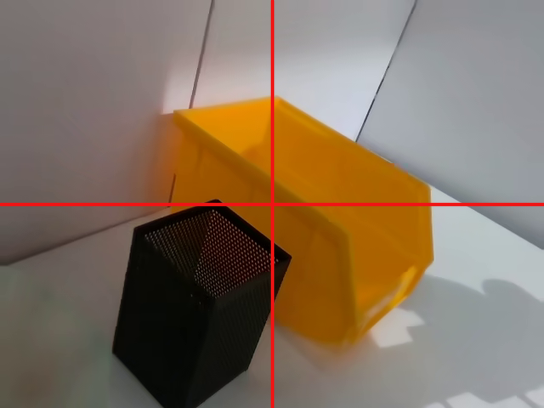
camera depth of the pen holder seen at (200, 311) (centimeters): 29
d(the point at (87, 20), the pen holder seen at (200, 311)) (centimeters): 20
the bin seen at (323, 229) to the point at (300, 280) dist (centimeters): 6
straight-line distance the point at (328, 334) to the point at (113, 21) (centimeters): 27
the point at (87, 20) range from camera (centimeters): 34
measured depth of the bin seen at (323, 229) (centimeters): 36
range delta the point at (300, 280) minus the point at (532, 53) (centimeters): -26
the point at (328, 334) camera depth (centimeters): 40
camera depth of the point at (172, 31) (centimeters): 40
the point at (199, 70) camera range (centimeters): 45
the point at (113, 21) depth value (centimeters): 35
